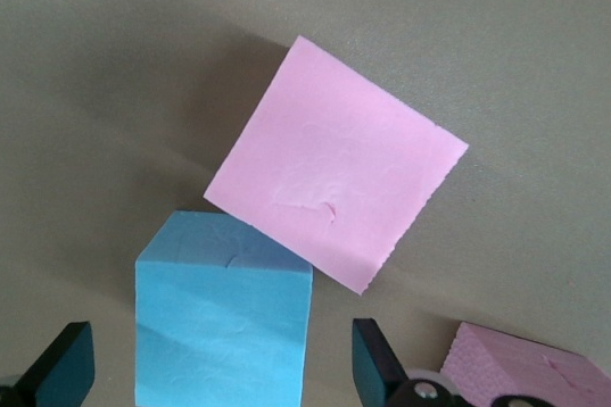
After a horizontal mirror of the image, is the pink block at (333, 166) found to the left or right of the blue block at (222, 293)? Left
To approach the blue block at (222, 293) from the side away from the pink block at (333, 166), do I come in from the left or right, in the camera view? Left
